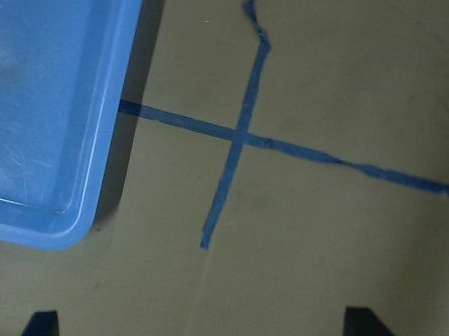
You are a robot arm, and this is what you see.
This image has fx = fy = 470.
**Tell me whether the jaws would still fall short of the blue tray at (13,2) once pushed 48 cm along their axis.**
no

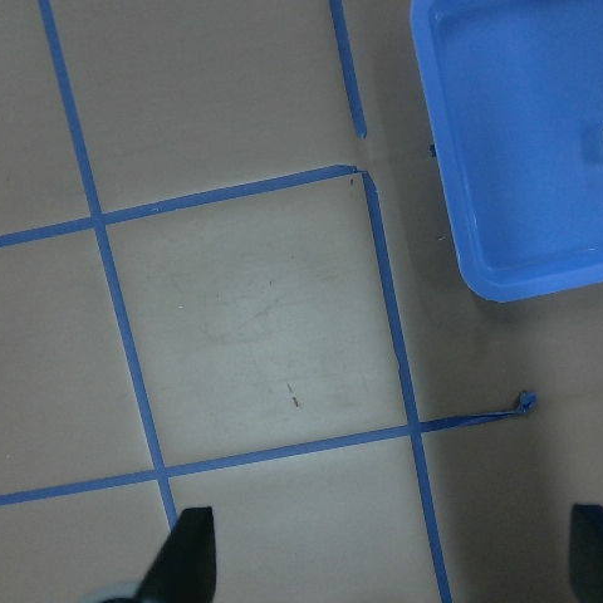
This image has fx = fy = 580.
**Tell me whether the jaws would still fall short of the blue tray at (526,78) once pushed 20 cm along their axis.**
yes

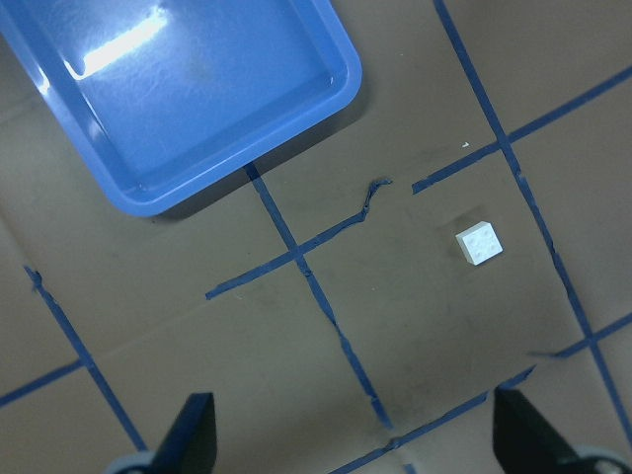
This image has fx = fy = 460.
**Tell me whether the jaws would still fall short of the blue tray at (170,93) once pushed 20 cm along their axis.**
yes

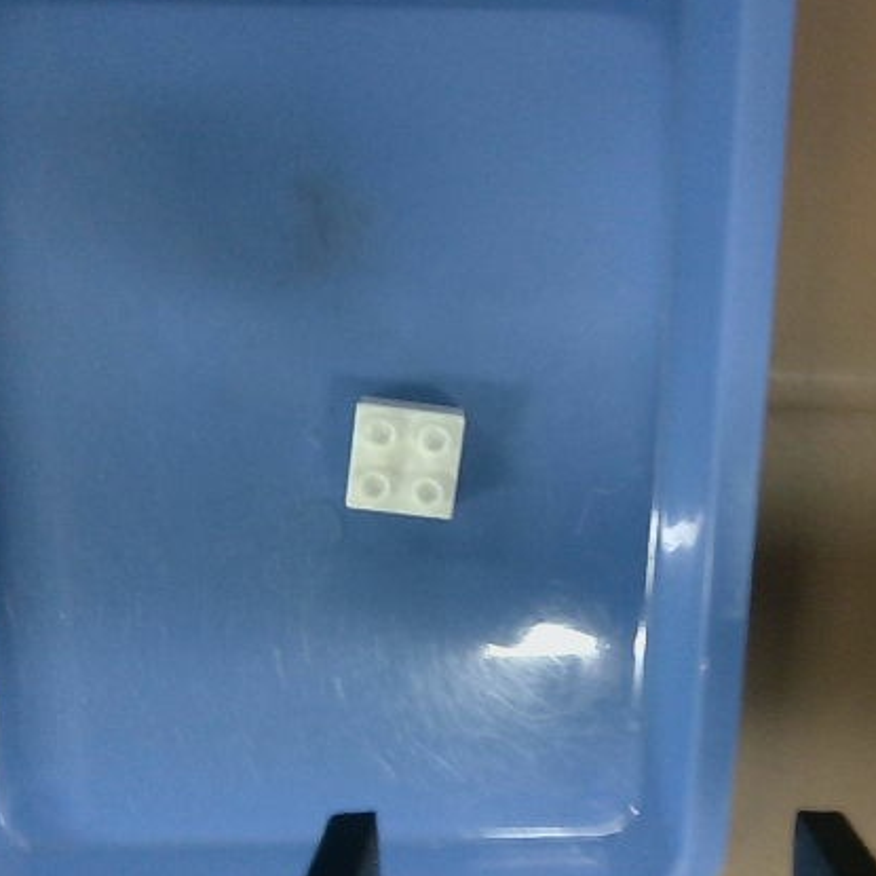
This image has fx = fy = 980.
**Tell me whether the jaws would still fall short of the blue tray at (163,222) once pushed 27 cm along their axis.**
no

